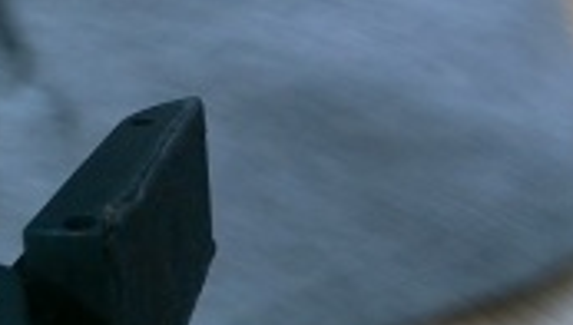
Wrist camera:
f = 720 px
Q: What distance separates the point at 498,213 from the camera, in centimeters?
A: Around 16.2 cm.
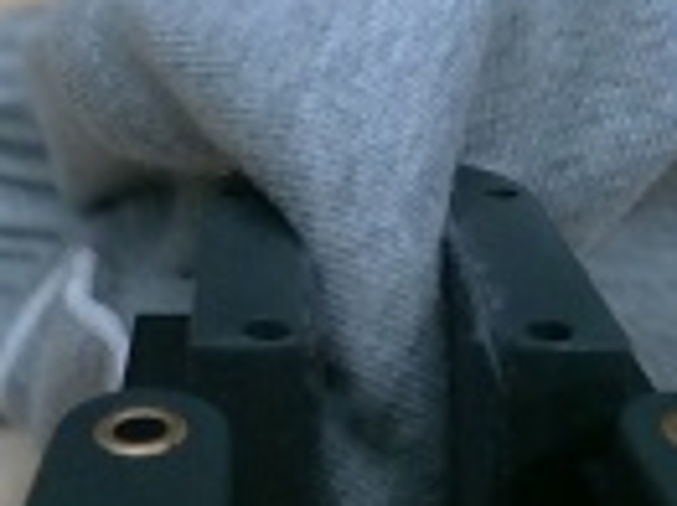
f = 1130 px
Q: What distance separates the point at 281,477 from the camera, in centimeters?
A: Around 8.3 cm.
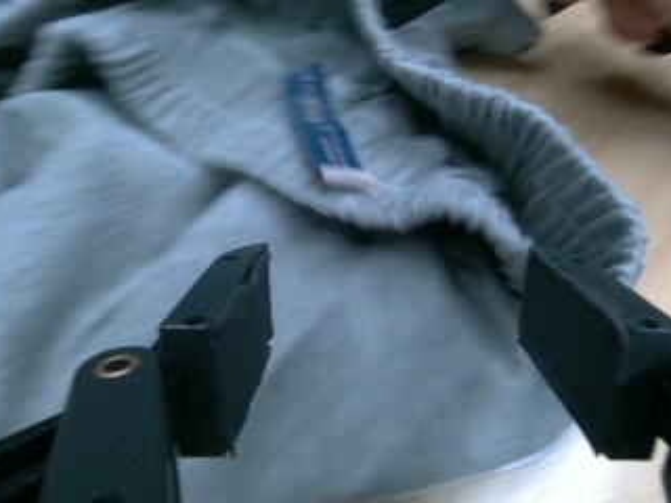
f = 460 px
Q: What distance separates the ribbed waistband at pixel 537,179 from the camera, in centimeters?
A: Around 15.9 cm.
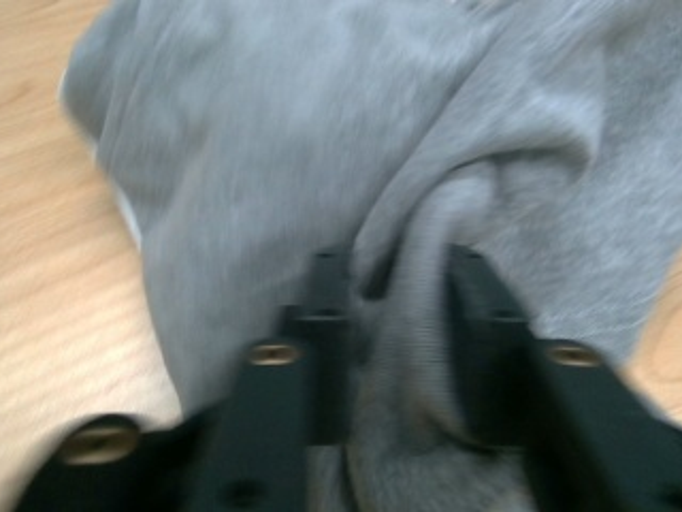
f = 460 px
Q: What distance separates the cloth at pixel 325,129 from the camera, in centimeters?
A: Around 10.8 cm.
